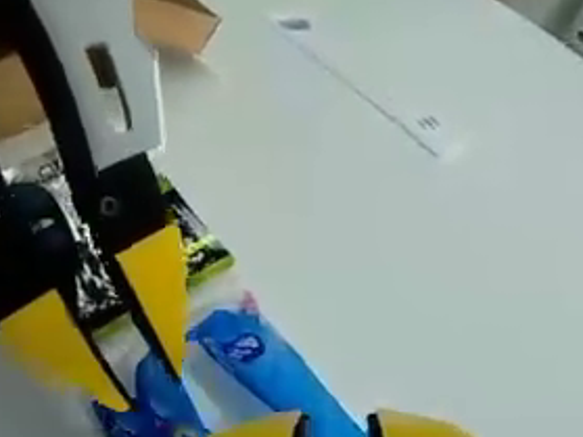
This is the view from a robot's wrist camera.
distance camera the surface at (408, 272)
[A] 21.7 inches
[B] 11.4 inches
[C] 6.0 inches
[B]
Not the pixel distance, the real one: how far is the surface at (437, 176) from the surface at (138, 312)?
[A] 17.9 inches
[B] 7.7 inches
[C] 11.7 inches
[C]
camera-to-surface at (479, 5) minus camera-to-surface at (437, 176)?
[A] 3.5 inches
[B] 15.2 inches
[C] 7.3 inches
[B]
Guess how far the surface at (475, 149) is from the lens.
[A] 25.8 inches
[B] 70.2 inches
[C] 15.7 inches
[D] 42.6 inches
[C]
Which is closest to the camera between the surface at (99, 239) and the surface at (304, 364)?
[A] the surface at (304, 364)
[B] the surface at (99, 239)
[B]
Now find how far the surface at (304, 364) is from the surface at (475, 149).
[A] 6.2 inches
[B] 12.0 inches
[B]
